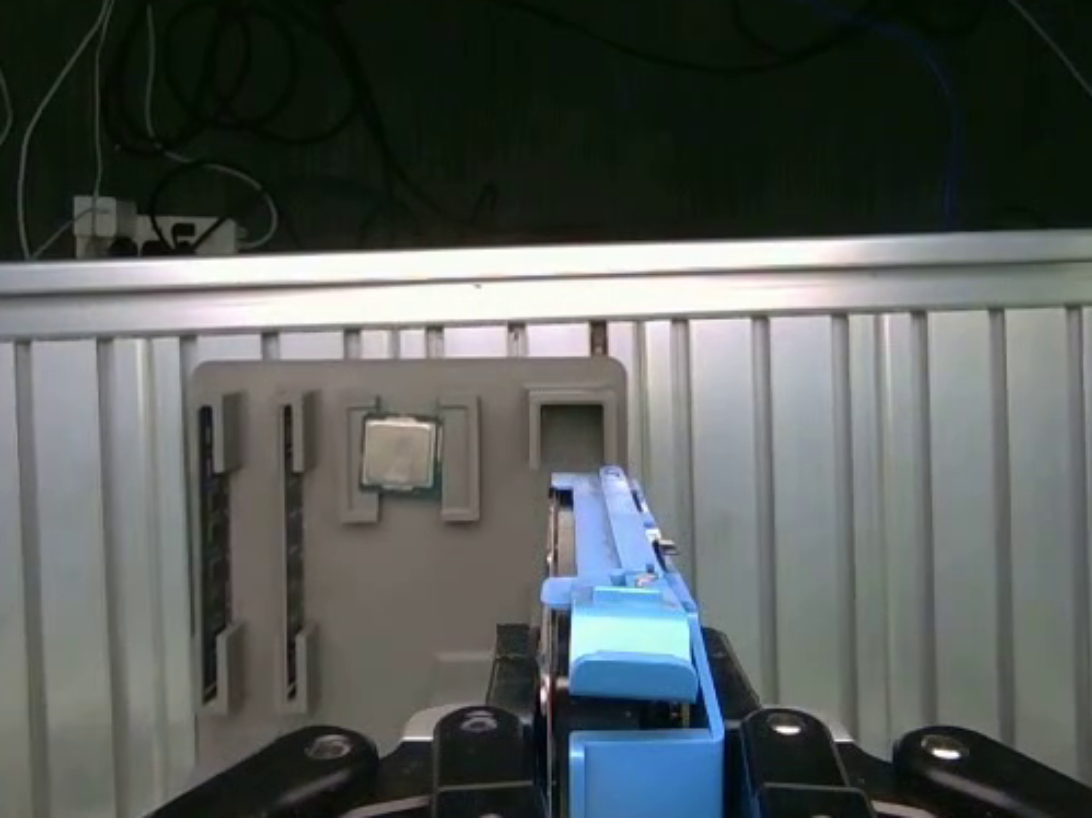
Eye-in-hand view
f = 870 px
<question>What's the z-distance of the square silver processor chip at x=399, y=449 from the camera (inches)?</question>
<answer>About 15.7 in.</answer>
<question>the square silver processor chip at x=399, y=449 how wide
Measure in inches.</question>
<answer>Just about 1.3 in.</answer>
